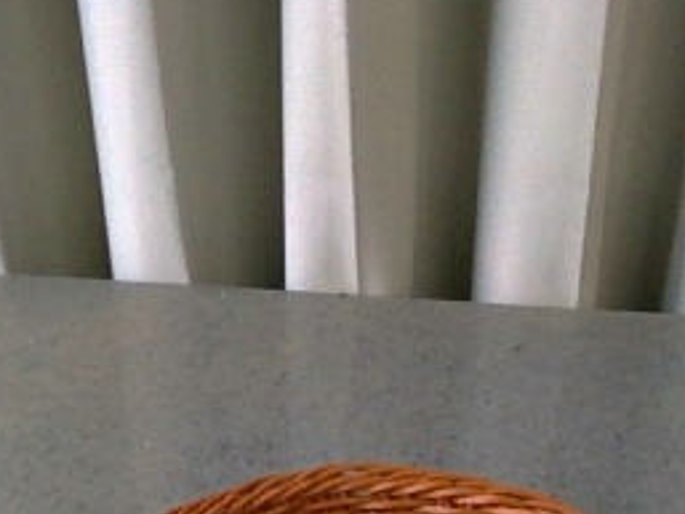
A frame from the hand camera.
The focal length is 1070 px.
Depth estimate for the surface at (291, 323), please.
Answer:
678 mm.
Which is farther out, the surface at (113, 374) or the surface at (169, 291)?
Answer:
The surface at (169, 291).
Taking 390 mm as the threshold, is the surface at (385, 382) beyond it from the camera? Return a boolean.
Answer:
True
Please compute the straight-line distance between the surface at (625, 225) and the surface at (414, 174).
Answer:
139 mm.
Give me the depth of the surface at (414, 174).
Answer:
681 mm.
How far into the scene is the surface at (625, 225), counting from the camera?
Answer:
690 mm.
